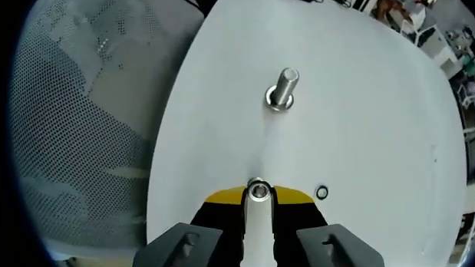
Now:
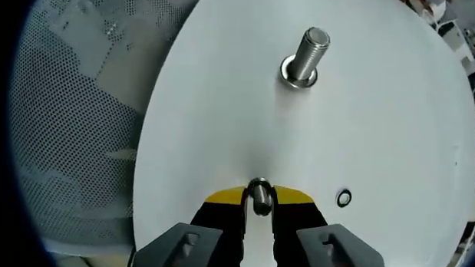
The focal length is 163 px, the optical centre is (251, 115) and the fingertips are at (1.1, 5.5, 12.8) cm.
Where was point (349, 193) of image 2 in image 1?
[325, 189]
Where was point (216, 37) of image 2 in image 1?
[213, 70]
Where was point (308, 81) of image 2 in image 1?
[286, 105]
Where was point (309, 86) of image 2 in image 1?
[287, 108]
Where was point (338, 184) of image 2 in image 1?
[316, 181]
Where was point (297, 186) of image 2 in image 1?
[292, 186]
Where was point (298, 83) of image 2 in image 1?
[279, 106]
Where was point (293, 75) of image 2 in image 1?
[275, 101]
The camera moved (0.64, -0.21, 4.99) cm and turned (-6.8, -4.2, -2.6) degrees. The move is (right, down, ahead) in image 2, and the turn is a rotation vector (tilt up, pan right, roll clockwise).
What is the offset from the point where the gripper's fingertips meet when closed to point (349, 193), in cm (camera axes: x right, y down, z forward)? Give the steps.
Same point in image 1: (325, 189)
Lens distortion: too large to triangulate
Depth by eye ≈ 13.1 cm
Right of the camera ≈ 10.0 cm
Down from the camera ≈ 8.0 cm
Offset = (right, down, depth) - fingertips = (10.0, 8.0, 13.1) - (1.1, 5.5, 12.8) = (8.9, 2.5, 0.3) cm
Is that point where the fingertips would close? no
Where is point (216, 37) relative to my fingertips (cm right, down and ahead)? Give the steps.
Same point in image 1: (213, 70)
Lens distortion: too large to triangulate
Depth by eye ≈ 17.8 cm
Right of the camera ≈ -4.2 cm
Down from the camera ≈ -9.5 cm
Offset = (right, down, depth) - fingertips = (-4.2, -9.5, 17.8) - (1.1, 5.5, 12.8) = (-5.3, -15.0, 5.0) cm
Is that point where the fingertips would close? no
